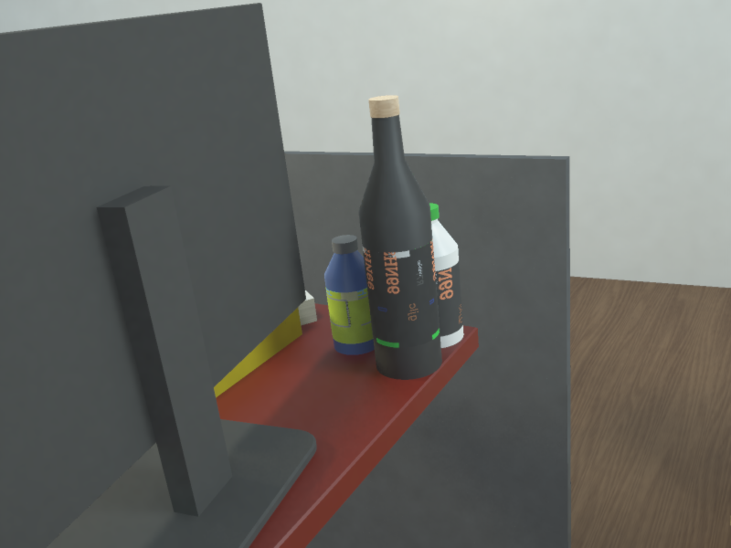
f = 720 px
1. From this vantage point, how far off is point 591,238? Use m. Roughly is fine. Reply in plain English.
The image puts point 591,238 at a depth of 3.2 metres.
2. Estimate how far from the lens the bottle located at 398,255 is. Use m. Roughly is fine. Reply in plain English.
Along the camera's viewing axis, the bottle located at 398,255 is 0.7 metres out.
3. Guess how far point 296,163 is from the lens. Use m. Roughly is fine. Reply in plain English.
The range from the camera to point 296,163 is 1.4 metres.
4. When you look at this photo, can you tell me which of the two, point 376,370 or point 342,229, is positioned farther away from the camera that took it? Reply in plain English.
Of the two, point 376,370 and point 342,229, the farther is point 342,229.
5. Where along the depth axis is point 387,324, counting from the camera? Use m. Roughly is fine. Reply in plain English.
The distance from the camera to point 387,324 is 0.8 metres.
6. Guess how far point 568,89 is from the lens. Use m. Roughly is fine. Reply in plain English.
The depth at point 568,89 is 3.0 metres.
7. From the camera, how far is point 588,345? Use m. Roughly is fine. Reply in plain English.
The range from the camera to point 588,345 is 2.7 metres.
